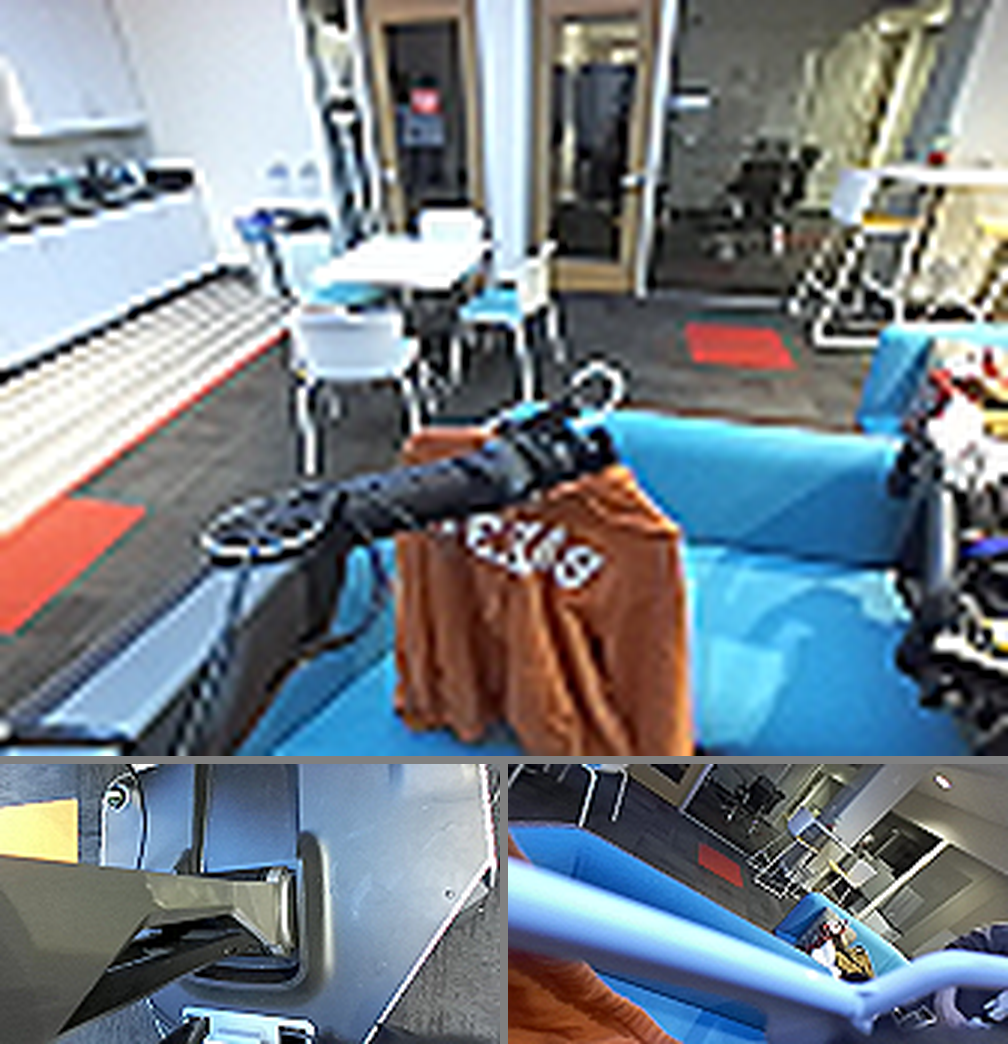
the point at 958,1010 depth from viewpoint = 915 mm
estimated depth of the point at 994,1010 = 743 mm
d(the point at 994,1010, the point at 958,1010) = 186 mm
